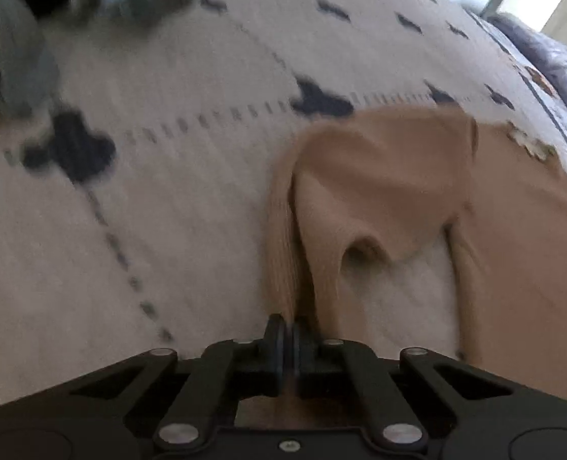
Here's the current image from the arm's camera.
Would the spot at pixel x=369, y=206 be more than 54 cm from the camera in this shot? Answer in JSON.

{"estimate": false}

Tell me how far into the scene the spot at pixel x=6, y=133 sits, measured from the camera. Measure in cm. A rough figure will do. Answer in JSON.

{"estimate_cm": 18}

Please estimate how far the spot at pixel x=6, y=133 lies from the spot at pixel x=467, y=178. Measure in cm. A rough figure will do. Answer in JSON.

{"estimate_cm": 32}

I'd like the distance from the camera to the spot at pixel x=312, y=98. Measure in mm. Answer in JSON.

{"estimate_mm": 308}

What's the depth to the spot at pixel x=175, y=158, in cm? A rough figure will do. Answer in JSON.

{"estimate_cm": 22}

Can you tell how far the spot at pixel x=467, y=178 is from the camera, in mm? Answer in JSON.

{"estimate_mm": 257}

